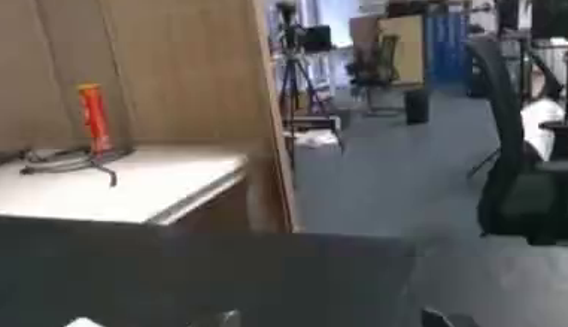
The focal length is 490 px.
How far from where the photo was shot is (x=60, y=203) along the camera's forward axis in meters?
1.090

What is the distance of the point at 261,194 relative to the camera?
1416 mm

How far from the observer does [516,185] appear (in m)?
1.519

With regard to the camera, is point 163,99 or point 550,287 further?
point 163,99

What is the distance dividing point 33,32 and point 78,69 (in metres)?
0.278

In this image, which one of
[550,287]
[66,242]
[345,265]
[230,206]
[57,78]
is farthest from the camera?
[57,78]

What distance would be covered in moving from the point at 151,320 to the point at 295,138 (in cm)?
458.3

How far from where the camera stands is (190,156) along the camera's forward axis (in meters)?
1.412

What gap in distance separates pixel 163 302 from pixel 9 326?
0.181 m

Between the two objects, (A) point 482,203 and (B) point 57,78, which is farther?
(B) point 57,78

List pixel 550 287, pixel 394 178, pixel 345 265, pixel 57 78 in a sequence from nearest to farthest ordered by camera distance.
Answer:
pixel 550 287 < pixel 345 265 < pixel 57 78 < pixel 394 178

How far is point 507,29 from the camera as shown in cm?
310.4

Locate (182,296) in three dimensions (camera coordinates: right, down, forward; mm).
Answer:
(-123, 162, 587)

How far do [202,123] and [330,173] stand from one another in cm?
236.7

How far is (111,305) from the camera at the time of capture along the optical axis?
590 millimetres

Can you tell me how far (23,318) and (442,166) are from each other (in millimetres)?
3523

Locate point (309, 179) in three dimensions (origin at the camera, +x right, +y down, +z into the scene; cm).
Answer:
(20.7, 13.7, 388.8)

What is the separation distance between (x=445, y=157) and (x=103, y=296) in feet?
12.264

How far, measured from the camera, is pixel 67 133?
2.132 m

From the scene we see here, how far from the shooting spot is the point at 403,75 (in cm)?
690.3

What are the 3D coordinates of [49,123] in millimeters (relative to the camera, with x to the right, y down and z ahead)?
(-997, -167, 2138)

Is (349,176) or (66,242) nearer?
(66,242)

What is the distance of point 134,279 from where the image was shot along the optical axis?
2.136 feet
